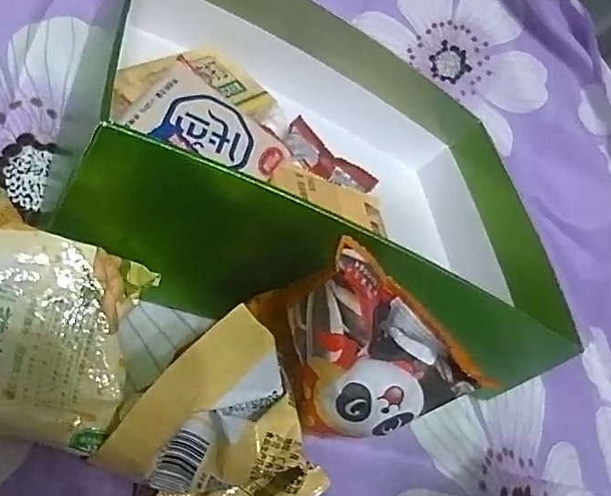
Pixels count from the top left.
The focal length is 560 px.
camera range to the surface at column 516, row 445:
31.5 centimeters.
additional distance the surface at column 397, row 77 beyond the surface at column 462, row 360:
19.4 centimeters.
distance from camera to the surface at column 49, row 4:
27.0 centimeters.
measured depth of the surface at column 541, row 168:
62.8 centimeters.
